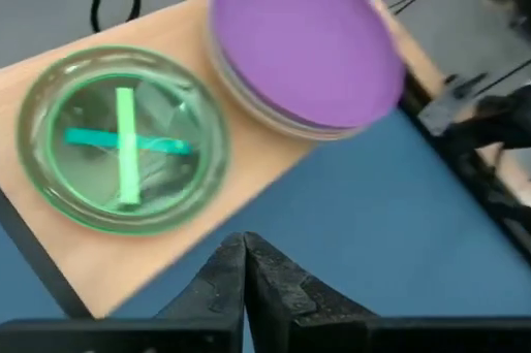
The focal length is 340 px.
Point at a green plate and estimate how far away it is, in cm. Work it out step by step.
Position in the image: (123, 142)
Opposite edges: (19, 114), (226, 166)
Span in the image = sqrt((226 - 19)^2 + (166 - 114)^2) = 213 px
Real span: about 14.4 cm
Distance = focal length * real span / span in the image = 340 * 14.4 / 213 = 23.0 cm
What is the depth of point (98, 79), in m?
0.25
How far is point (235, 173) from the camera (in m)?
0.27
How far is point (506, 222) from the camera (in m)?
0.56
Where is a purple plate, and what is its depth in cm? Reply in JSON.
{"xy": [309, 50], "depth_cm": 28.3}
